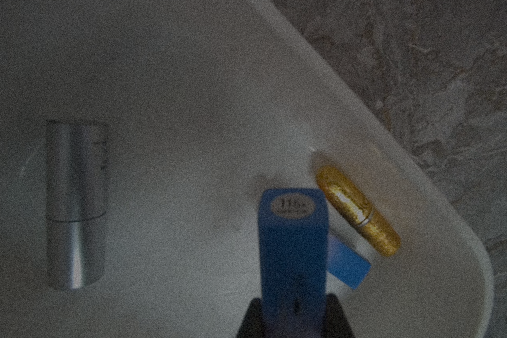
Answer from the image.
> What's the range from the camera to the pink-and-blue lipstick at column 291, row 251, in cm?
~6.9 centimetres
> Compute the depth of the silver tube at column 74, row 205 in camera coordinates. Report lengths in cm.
~13.4 centimetres
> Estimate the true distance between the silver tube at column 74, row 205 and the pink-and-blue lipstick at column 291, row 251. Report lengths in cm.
~12.6 centimetres
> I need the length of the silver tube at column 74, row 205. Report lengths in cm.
~8.1 centimetres
